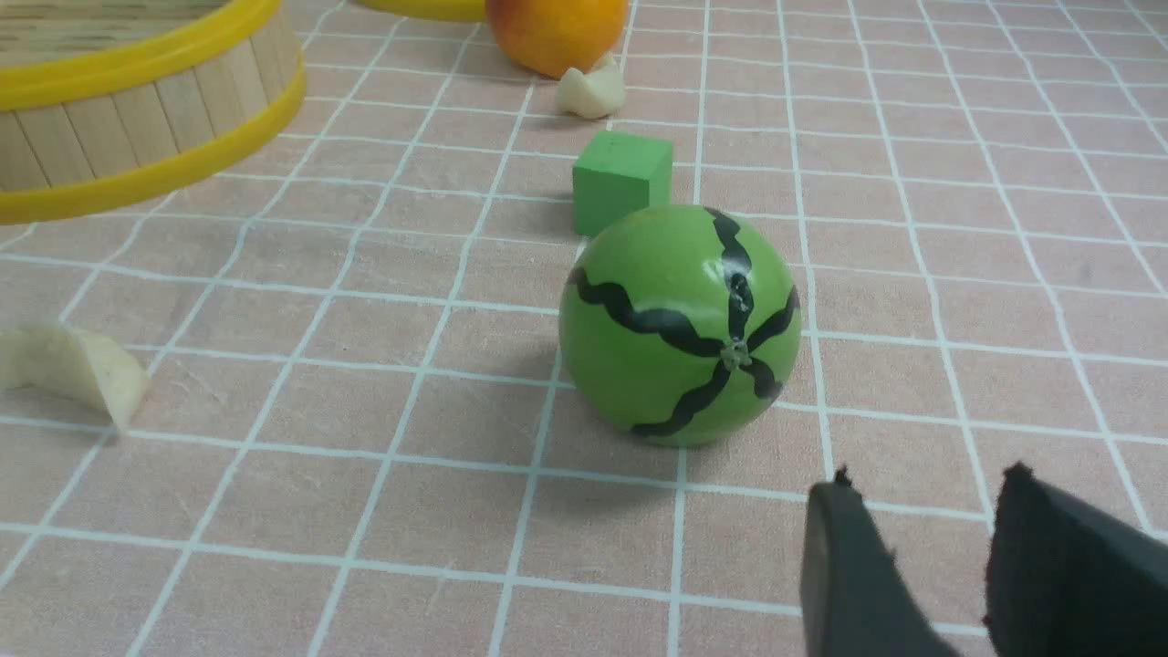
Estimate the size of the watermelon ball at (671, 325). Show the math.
Physical size ≈ 7.2 cm
Edges: (559, 325), (801, 325)
Apparent size = 801 − 559 = 242 px
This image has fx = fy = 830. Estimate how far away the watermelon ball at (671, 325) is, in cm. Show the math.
Distance = focal length × physical size ÷ apparent size = 830 × 7.2 ÷ 242 = 24.7 cm
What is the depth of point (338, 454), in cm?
27.2
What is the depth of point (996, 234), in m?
0.37
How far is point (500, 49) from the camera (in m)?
0.47
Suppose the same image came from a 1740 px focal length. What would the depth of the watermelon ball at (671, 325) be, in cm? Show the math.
Distance = focal length × physical size ÷ apparent size = 1740 × 7.2 ÷ 242 = 51.8 cm
